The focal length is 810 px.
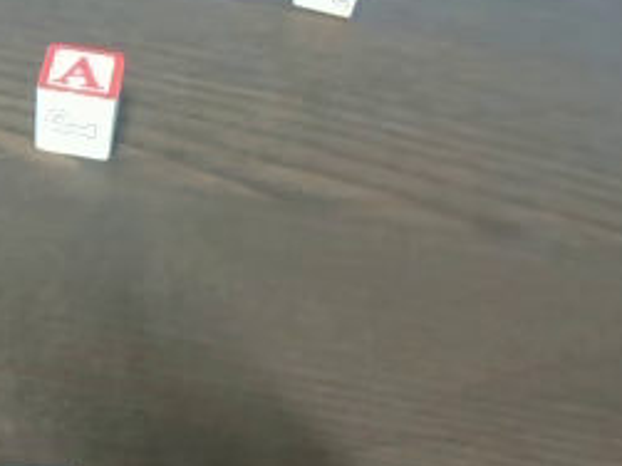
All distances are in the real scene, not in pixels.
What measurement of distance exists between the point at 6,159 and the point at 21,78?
0.051 metres

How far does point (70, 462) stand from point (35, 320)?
2.01 inches

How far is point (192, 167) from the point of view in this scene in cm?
31.9

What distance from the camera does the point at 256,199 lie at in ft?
1.038

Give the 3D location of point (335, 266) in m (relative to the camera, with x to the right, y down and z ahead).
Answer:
(0.008, 0.012, 0.304)

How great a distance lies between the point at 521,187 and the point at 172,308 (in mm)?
170

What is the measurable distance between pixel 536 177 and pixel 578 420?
12.2 cm

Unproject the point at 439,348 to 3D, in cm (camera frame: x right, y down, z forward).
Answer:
(4.3, 4.0, 29.1)

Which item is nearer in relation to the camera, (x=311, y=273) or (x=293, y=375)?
(x=293, y=375)

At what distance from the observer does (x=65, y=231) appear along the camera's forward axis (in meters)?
0.278

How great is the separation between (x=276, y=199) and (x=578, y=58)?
8.48 inches

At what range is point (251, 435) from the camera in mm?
246

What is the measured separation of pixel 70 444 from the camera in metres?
0.225

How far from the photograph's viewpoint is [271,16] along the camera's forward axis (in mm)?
409

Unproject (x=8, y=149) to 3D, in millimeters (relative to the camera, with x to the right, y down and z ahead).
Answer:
(-117, -32, 297)

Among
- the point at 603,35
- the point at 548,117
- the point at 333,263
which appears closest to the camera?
the point at 333,263

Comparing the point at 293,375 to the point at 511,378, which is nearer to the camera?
the point at 293,375

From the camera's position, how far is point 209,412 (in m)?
0.246

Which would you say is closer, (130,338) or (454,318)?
(130,338)

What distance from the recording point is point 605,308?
1.075ft

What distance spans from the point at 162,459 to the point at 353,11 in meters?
0.269

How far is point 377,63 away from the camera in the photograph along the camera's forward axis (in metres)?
0.404

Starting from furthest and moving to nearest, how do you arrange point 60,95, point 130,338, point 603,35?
point 603,35 → point 60,95 → point 130,338
